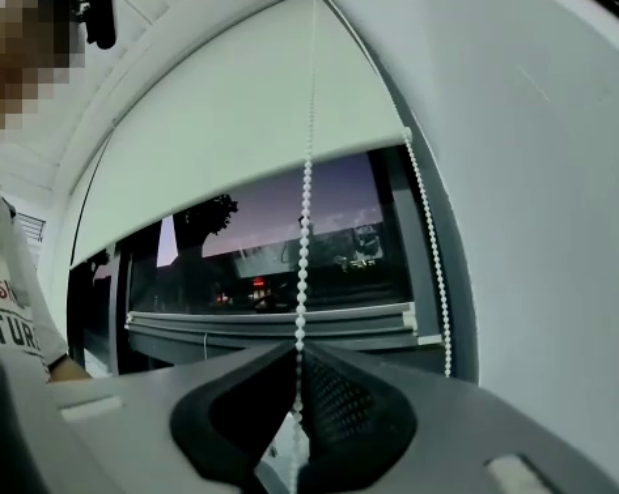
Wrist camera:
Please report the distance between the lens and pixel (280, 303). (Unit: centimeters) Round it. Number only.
33
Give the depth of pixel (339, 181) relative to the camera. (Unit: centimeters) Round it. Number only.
35
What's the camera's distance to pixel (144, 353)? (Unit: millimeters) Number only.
428
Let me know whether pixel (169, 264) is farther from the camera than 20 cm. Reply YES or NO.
YES
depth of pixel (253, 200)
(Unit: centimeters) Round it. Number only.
41
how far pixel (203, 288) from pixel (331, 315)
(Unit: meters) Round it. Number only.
0.29
